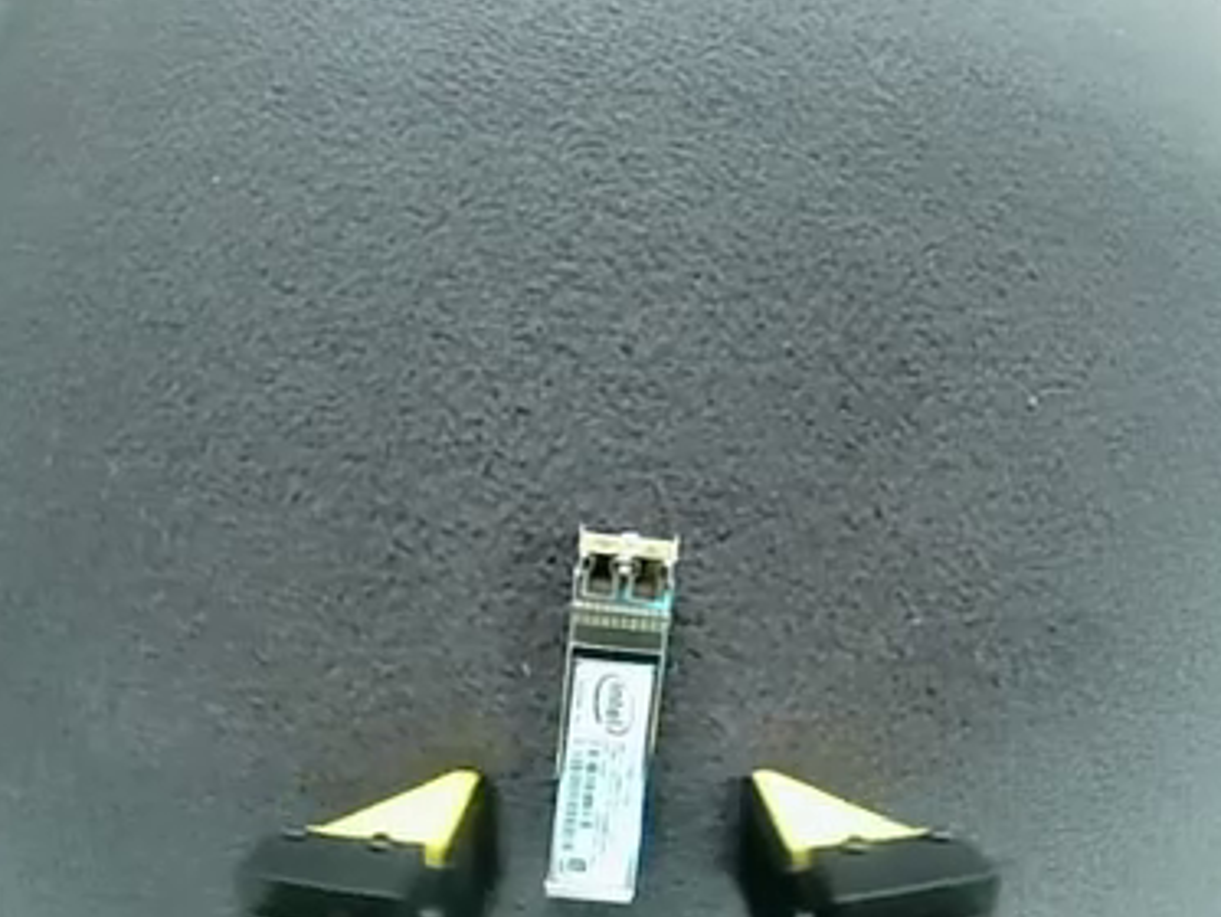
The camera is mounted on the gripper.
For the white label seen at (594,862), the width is 1.2 centimetres.
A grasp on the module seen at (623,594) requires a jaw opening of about 1.3 centimetres.
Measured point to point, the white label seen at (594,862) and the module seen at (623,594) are 4.2 centimetres apart.
